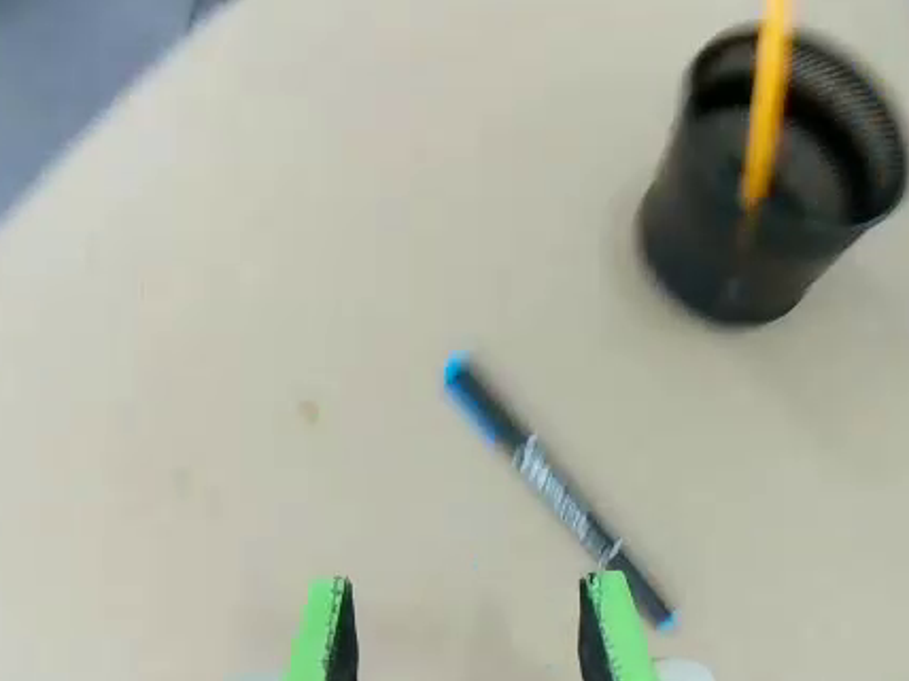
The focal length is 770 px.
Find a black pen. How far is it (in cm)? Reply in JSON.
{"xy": [561, 497], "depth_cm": 29.1}
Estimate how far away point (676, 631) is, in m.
0.279
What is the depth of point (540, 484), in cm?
29.3
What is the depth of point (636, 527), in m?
0.289
